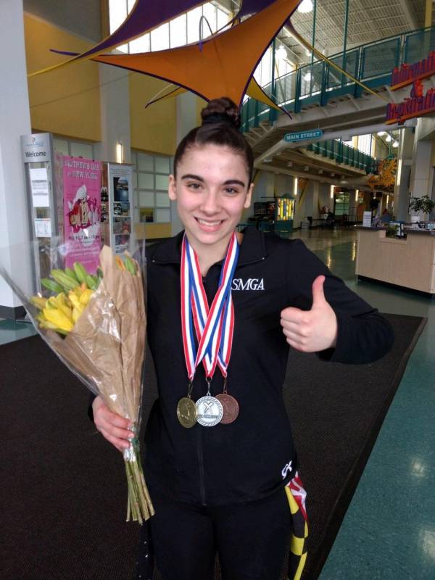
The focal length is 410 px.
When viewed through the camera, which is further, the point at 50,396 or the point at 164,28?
the point at 164,28

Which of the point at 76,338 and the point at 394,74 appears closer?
the point at 76,338

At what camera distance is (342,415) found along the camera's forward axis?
2.93 meters

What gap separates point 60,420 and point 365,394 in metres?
2.34

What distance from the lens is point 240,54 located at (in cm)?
750

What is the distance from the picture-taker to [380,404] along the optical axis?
308 centimetres

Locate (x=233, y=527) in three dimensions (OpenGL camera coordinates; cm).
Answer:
(4, -58, -100)

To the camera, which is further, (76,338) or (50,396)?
(50,396)

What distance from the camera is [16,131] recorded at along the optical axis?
5.11 m

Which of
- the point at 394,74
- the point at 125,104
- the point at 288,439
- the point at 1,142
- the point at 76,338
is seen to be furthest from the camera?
the point at 125,104

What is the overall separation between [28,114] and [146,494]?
223 inches

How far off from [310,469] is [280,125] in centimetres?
1367

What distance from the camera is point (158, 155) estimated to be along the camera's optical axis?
1405cm

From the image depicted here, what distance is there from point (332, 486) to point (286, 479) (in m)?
1.33

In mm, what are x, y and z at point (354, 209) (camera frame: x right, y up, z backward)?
(13243, 7833, -39344)

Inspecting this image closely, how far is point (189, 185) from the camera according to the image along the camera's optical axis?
100 cm

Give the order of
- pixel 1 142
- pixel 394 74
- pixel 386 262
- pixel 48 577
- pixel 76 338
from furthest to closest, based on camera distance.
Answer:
pixel 394 74
pixel 386 262
pixel 1 142
pixel 48 577
pixel 76 338

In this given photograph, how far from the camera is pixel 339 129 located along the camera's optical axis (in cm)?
1584

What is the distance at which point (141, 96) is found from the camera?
41.4 feet

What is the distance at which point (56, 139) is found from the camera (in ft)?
34.5

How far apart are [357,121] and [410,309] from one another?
10151mm

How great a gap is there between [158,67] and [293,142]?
306 inches

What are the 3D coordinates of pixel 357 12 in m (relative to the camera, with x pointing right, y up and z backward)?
(5.88, 11.62, -17.02)
